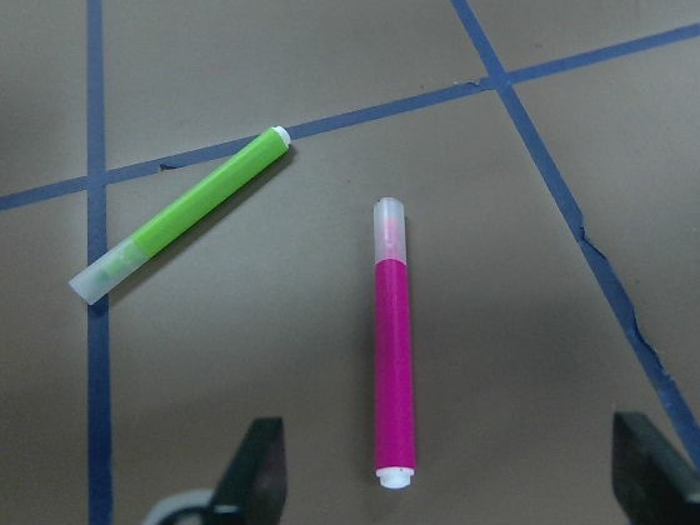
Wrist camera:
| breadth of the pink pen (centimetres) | 1.5 |
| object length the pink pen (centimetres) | 13.4 |
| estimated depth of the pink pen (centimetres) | 22.9 |
